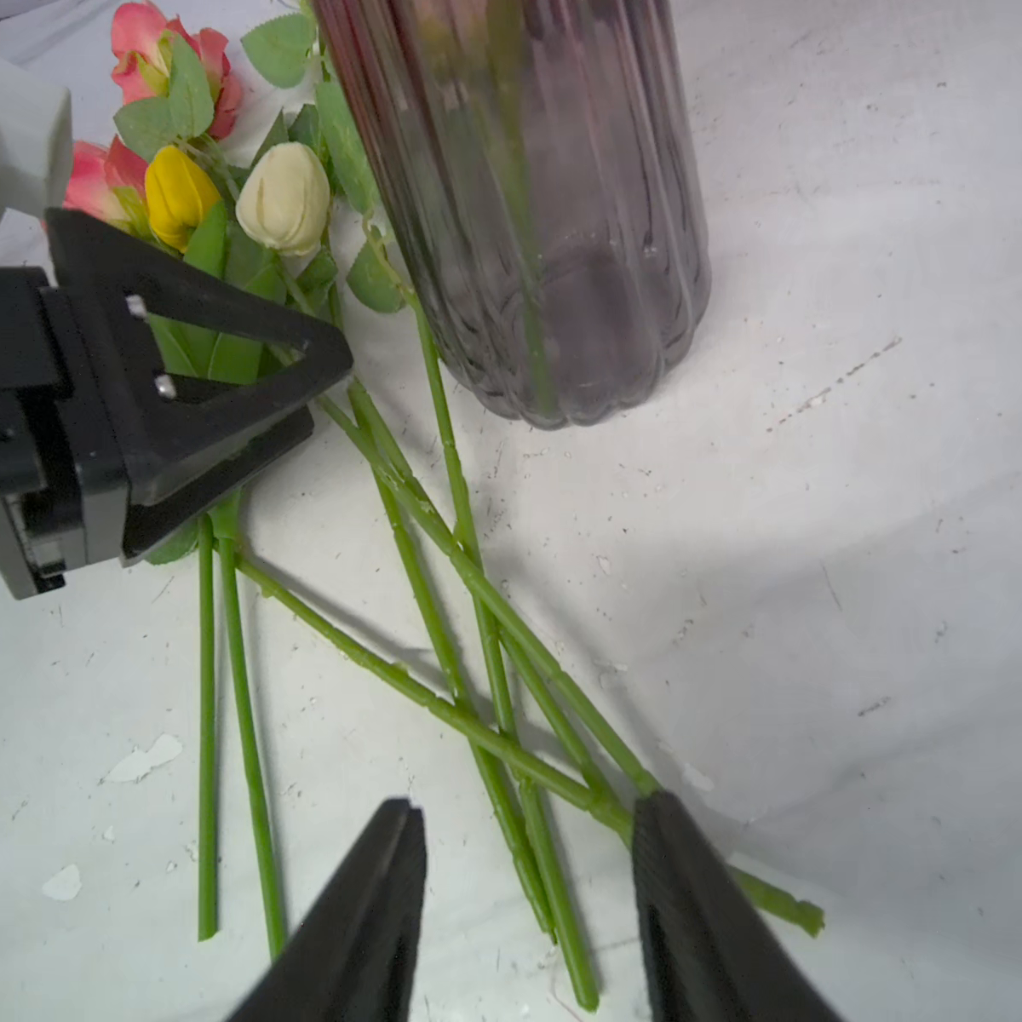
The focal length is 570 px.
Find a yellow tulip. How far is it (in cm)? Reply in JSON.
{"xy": [183, 197], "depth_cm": 27.9}
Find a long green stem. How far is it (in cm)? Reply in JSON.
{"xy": [228, 544], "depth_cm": 23.3}
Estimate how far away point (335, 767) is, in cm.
20.1
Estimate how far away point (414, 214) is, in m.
0.164
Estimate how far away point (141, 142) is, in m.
0.337
